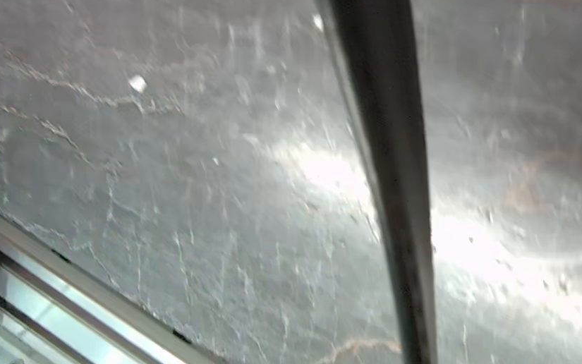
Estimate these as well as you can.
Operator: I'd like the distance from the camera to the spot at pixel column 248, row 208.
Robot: 24.4 centimetres
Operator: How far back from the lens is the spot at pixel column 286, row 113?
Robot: 22.0 centimetres
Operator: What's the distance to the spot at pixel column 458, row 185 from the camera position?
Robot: 18.3 centimetres
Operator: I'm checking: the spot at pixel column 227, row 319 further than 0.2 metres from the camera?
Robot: Yes
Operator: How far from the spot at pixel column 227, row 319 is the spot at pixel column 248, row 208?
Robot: 6.1 centimetres
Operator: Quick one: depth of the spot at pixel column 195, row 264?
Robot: 27.1 centimetres
